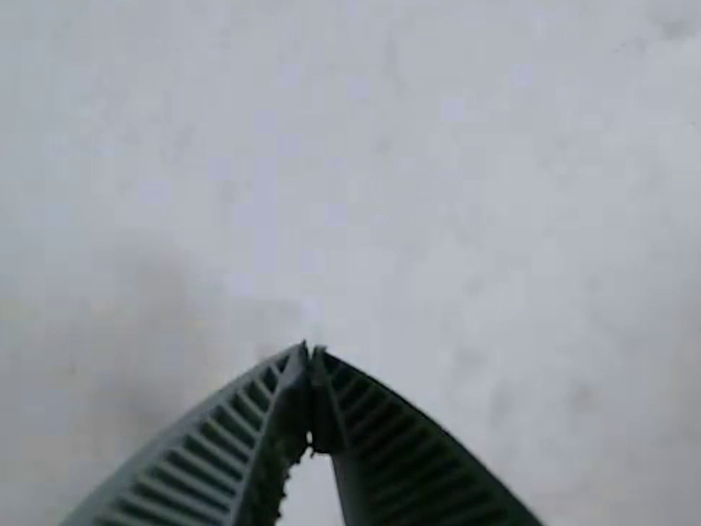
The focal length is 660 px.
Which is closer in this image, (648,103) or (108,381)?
(108,381)

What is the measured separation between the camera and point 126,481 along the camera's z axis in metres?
0.093

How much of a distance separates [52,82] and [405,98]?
0.083m

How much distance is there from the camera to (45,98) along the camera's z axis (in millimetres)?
149

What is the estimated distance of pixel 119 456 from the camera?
139mm

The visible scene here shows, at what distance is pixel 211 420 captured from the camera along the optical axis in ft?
0.341

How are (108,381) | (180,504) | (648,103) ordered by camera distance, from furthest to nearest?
(648,103)
(108,381)
(180,504)

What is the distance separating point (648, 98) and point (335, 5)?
0.083m

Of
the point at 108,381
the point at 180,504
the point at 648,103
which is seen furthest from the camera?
the point at 648,103

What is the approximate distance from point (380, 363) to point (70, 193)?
80 mm

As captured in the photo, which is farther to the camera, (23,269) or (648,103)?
(648,103)

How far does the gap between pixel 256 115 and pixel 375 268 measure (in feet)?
0.151

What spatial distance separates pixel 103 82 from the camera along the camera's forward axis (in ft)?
0.498

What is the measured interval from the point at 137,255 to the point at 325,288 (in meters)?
0.043

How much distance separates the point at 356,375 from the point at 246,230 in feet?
0.162

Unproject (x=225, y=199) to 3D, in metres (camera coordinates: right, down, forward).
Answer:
(-0.029, -0.015, 0.151)

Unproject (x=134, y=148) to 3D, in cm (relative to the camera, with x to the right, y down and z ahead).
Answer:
(-5.0, -2.6, 15.0)

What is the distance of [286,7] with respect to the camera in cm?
16.1

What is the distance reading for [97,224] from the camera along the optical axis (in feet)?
0.480

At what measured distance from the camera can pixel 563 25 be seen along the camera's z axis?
17.1 centimetres

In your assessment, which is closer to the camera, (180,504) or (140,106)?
(180,504)

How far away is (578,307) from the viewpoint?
160 millimetres

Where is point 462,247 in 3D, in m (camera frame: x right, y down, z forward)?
(0.027, -0.004, 0.158)
